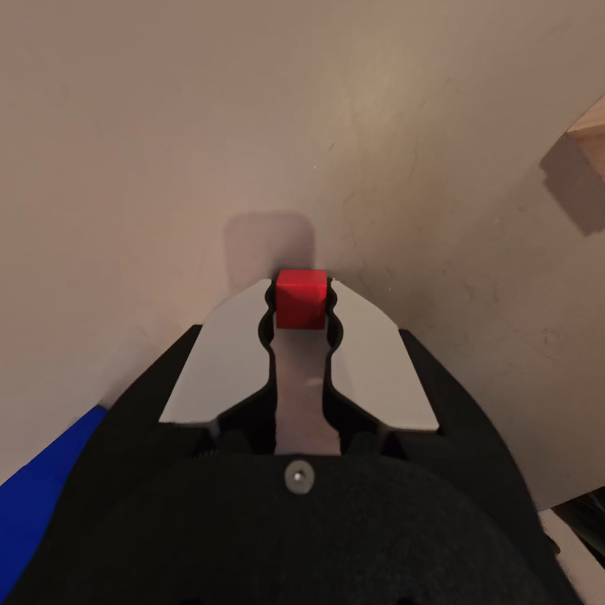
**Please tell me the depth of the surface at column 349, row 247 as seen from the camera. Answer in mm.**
137 millimetres.

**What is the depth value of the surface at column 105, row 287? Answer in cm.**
15.6 centimetres.

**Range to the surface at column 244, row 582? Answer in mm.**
38 millimetres.

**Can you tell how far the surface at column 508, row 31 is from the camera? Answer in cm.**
9.8 centimetres.

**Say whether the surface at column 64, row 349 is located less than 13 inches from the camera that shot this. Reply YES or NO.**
YES.

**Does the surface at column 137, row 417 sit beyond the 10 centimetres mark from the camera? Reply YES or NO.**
NO.

